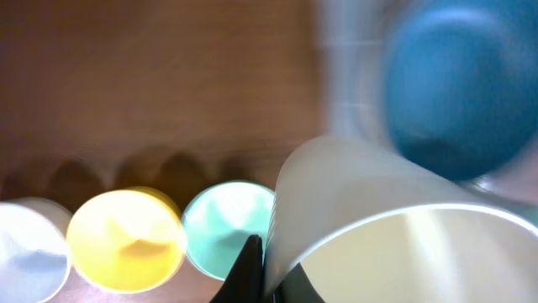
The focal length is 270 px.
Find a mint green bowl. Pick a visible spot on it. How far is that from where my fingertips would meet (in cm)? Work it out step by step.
Where the fingertips would meet: pixel (267, 248), depth ≈ 9.5 cm
Mint green bowl: pixel (227, 215), depth ≈ 32.1 cm
Forward = object depth − fingertip depth = 32.1 − 9.5 = 22.6 cm
Right of the fingertips ≈ -4.9 cm
Down from the fingertips ≈ 4.0 cm
Distance = √(forward² + right² + down²) = √(22.6² + (-4.9)² + 4.0²) = 23.5 cm
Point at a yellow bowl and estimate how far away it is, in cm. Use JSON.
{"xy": [126, 232], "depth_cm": 31.6}
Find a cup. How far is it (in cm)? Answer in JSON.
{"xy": [34, 257], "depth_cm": 31.1}
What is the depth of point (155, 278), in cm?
30.3
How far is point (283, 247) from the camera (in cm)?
7.7
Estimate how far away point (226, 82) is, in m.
0.29
